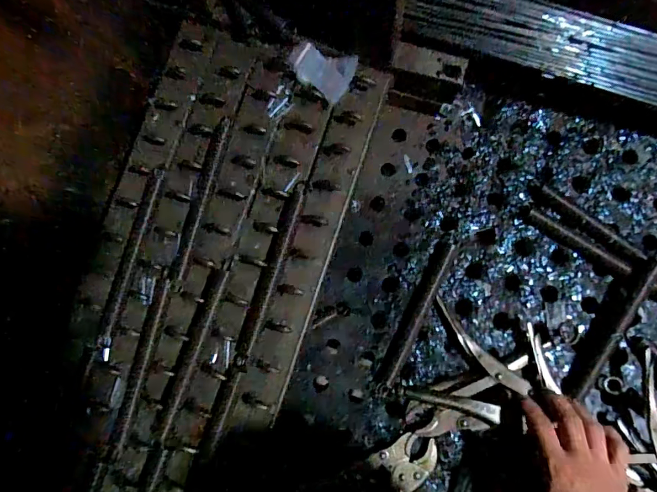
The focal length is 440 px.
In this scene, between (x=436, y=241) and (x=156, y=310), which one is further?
(x=436, y=241)

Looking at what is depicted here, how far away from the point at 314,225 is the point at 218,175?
0.448 ft

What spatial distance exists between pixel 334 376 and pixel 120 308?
0.917 feet

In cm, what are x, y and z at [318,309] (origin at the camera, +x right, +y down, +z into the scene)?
(-1.3, 8.5, 59.0)

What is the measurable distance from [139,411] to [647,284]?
2.012ft

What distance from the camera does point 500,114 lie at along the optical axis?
23.55 inches

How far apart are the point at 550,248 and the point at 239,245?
40.0cm

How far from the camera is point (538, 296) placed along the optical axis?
22.47 inches

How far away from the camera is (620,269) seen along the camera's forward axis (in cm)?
54.6

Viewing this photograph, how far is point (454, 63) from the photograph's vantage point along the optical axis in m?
0.521

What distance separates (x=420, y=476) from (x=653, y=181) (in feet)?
1.567

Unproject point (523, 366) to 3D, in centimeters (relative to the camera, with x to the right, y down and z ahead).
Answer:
(24.0, 14.9, 54.3)

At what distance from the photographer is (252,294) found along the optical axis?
523 millimetres

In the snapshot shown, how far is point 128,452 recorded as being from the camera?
50.3 centimetres

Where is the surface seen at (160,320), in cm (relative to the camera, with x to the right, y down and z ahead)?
(-20.1, 8.9, 52.6)

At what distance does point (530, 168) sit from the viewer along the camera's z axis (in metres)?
0.590

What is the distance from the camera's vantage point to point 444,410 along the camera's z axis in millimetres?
545

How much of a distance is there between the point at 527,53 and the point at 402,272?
298 mm

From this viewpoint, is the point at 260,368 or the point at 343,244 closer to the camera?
the point at 260,368

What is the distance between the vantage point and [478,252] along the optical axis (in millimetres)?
583

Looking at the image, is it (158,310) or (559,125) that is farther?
(559,125)
